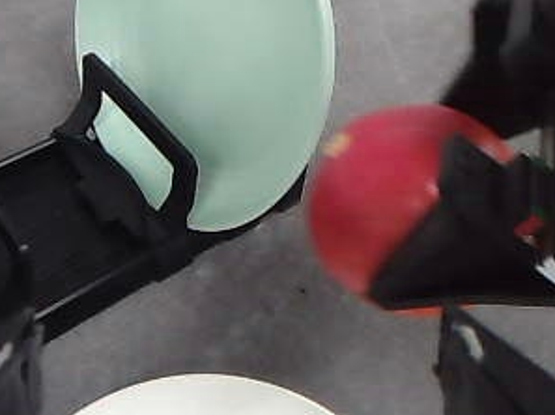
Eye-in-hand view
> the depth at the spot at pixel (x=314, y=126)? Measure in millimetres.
Roughly 401 millimetres.
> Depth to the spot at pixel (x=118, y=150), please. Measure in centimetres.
Roughly 50.0 centimetres.
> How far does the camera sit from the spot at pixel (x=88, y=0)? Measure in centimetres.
Roughly 50.8 centimetres.
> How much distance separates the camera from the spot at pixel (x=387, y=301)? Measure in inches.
Roughly 12.1 inches.
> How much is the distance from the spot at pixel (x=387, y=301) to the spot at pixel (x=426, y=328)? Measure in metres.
Roughly 0.184 metres.
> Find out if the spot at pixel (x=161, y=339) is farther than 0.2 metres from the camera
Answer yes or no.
Yes.
